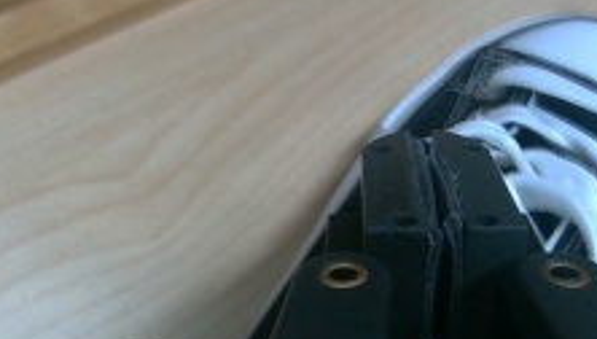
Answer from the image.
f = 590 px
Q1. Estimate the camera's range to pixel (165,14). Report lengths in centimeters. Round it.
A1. About 24 centimeters

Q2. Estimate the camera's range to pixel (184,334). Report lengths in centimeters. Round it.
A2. About 17 centimeters

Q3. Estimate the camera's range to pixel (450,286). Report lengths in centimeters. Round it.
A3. About 8 centimeters

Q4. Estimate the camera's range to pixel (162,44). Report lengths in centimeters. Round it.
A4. About 23 centimeters

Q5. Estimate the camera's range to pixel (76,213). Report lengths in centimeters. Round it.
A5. About 19 centimeters

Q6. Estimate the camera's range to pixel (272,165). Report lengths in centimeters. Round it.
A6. About 20 centimeters

